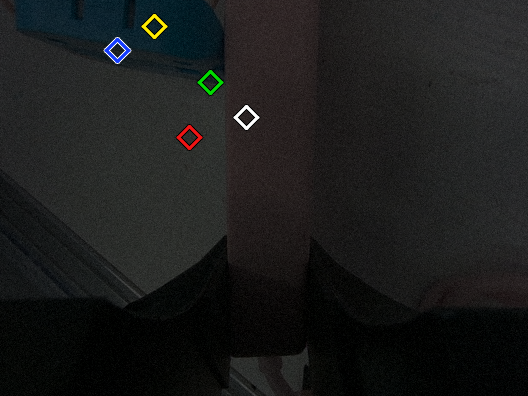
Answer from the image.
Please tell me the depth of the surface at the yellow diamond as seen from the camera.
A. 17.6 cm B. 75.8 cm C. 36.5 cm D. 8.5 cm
D.

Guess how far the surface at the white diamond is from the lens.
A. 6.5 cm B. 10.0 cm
B.

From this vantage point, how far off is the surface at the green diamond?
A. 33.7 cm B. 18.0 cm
B.

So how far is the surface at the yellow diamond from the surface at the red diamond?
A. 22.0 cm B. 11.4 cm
B.

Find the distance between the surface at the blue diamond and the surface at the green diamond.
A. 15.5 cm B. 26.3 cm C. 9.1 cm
C.

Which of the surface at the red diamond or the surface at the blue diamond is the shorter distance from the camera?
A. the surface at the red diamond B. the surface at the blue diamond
B.

